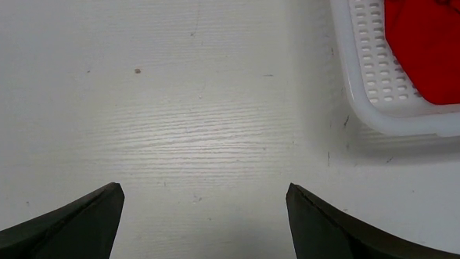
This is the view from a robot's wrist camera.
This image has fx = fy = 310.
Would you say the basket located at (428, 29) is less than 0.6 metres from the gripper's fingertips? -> yes
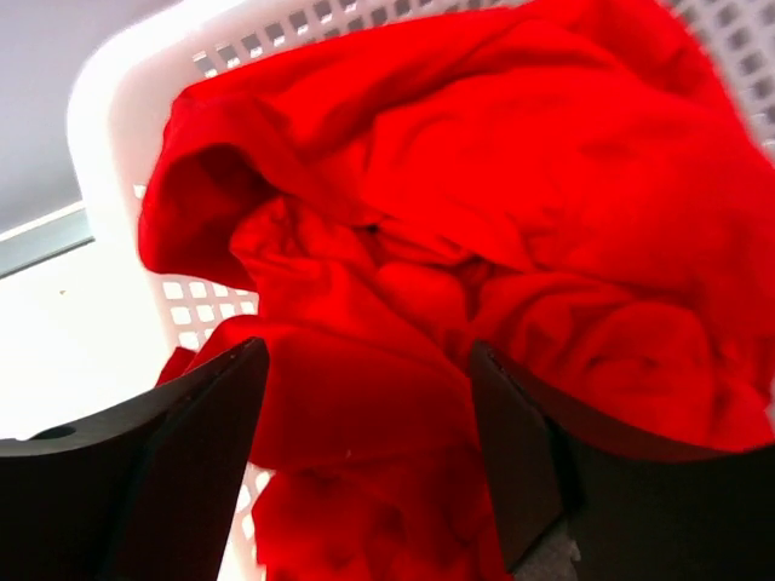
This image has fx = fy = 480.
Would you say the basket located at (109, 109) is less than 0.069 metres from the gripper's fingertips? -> no
